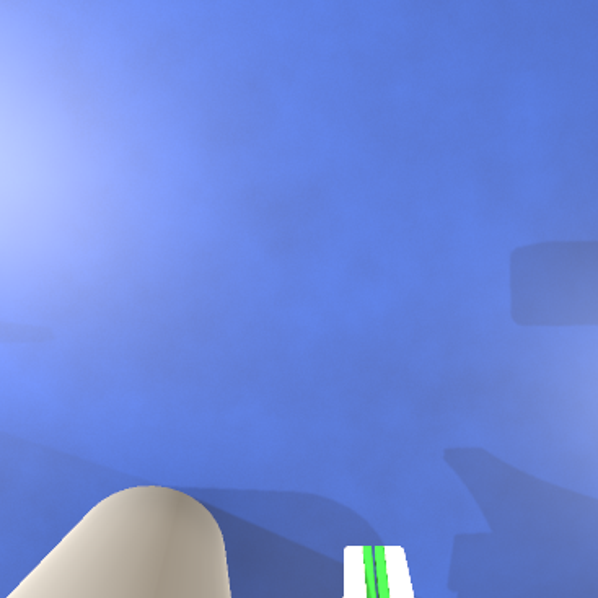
viewer distance to the spot at (x=571, y=241) = 24.4 centimetres
range to the spot at (x=564, y=217) = 24.3 centimetres
distance camera to the spot at (x=272, y=546) = 25.1 centimetres
real distance the spot at (x=564, y=217) to the spot at (x=211, y=39) = 15.4 centimetres
